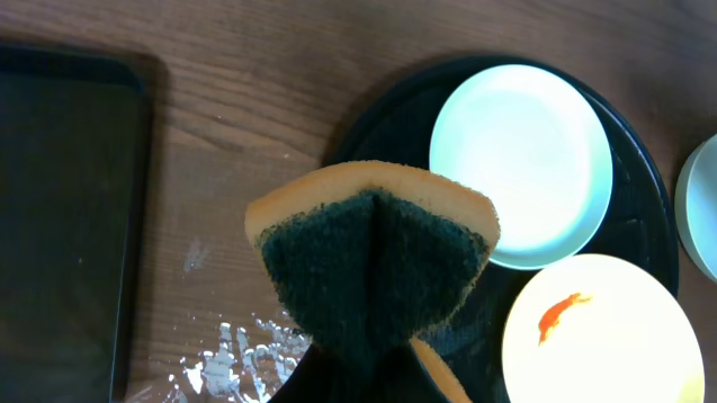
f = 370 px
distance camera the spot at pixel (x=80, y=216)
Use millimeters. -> 275 mm
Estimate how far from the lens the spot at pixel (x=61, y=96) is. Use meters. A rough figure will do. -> 0.28 m
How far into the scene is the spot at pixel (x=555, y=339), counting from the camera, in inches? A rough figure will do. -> 13 in
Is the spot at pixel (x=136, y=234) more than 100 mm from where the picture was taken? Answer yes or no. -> Yes
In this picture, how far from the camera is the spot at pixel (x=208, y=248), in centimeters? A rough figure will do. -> 29 cm
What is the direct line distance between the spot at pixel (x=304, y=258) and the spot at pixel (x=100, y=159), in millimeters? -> 289 mm
